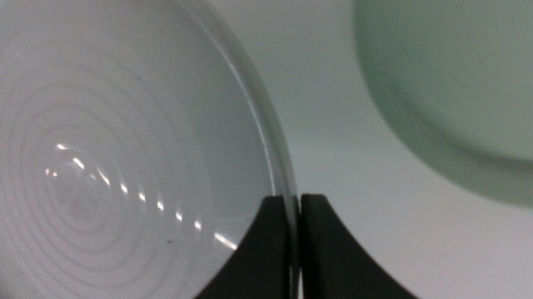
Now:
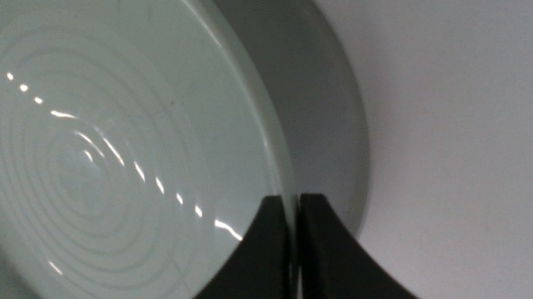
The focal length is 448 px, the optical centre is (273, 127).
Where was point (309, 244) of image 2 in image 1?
on the gripper
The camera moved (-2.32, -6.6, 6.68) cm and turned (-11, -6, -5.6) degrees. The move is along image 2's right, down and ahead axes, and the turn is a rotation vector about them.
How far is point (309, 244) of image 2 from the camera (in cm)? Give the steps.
Same point in image 1: it moves with the camera, so can't triangulate
Depth: about 9.5 cm
